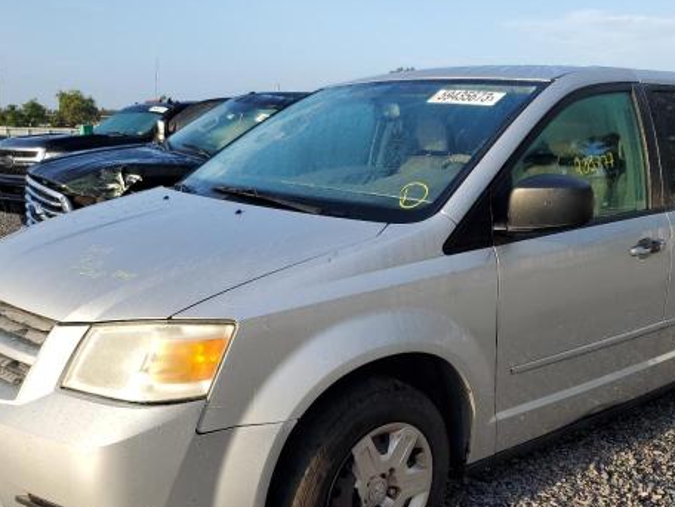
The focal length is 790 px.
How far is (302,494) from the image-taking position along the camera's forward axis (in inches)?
91.2

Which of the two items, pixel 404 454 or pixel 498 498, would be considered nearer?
pixel 404 454

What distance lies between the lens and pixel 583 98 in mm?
3268

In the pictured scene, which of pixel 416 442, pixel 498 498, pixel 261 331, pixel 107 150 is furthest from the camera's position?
pixel 107 150

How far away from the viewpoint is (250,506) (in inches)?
88.7

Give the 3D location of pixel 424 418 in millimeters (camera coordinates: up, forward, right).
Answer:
(-547, 2594, 287)

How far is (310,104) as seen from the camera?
3993 millimetres

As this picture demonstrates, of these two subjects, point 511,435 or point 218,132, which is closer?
point 511,435

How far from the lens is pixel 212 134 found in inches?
290

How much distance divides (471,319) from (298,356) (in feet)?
2.33

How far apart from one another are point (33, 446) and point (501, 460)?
1689 millimetres

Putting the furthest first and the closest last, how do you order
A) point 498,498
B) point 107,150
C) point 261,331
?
point 107,150 > point 498,498 > point 261,331

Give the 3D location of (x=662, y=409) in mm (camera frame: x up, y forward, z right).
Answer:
(-849, 4203, 1769)

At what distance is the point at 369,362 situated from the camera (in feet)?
8.00

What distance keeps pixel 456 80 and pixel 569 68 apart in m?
0.49

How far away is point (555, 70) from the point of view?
3.42m

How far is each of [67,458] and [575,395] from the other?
200cm

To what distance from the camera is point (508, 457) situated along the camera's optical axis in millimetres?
3017

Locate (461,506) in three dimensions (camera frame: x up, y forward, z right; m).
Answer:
(-1.00, 3.08, 0.49)

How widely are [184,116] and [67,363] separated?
8002mm

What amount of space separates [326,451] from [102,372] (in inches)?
26.7

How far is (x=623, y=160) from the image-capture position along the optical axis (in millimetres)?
3418

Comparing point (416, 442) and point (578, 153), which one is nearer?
point (416, 442)
